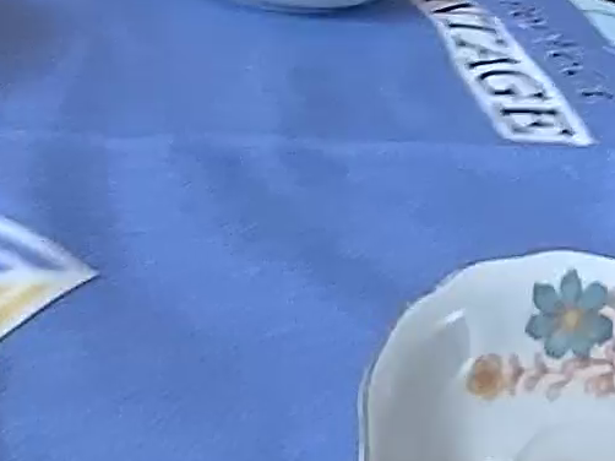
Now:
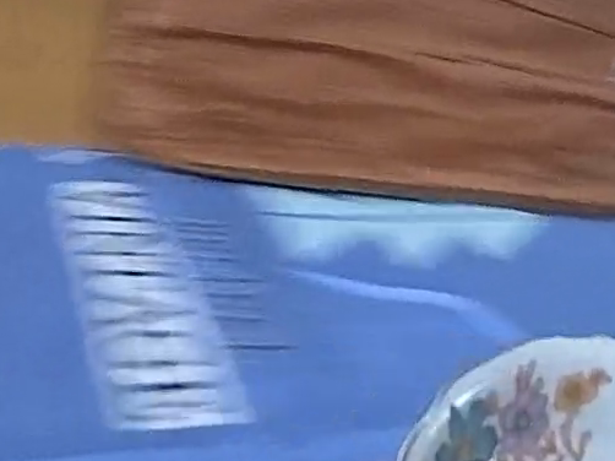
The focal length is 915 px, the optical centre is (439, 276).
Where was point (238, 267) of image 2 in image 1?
[562, 37]
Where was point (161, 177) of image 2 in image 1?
out of view
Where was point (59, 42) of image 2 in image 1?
out of view
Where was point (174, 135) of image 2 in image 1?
out of view
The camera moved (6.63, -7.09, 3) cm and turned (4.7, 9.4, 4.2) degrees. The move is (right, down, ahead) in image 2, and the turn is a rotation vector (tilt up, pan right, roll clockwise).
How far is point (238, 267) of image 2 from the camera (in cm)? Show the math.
Same point in image 1: (562, 37)
Lens distortion: too large to triangulate
Depth by eye ≈ 38.0 cm
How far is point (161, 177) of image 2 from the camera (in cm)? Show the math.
Same point in image 1: out of view, so can't triangulate
Depth by eye ≈ 43.6 cm
